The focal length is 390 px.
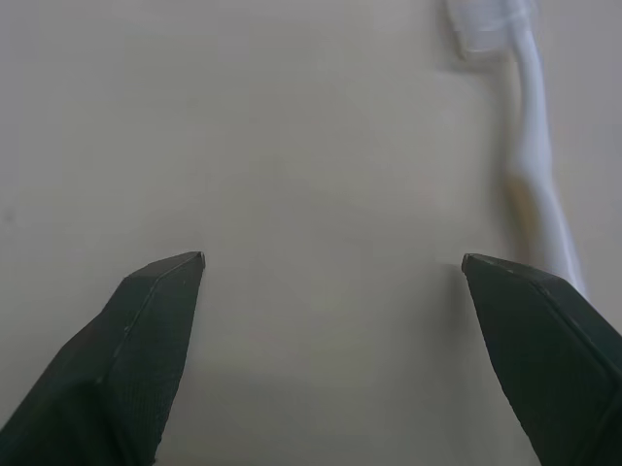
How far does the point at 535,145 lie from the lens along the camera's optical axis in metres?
0.103

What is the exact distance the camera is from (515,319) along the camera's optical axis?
0.248 feet

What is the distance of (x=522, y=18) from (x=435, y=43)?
1.02 inches

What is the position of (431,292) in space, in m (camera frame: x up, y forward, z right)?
(-0.015, 0.099, 0.031)

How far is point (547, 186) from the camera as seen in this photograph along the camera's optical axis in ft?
0.328

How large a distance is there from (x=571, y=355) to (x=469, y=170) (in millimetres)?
60

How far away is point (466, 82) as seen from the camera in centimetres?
11.6

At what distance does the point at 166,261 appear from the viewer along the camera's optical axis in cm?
8.7

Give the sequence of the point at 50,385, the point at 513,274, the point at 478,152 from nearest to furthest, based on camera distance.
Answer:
the point at 50,385 < the point at 513,274 < the point at 478,152

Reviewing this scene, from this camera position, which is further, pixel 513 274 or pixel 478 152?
pixel 478 152

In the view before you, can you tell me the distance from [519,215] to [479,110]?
0.034 m

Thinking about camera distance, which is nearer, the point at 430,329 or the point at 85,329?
the point at 85,329

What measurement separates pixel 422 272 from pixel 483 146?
0.042m

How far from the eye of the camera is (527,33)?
0.113m

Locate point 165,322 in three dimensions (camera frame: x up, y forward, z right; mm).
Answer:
(-17, 74, -28)

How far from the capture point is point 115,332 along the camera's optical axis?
6.1cm

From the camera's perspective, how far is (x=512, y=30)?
0.372 ft

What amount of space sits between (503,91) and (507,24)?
0.069ft

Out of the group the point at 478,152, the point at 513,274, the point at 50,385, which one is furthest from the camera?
the point at 478,152

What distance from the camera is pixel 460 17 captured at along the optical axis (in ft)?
0.388

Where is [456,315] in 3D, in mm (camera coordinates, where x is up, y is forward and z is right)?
(-20, 97, 37)

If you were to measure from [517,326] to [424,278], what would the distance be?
2.8cm
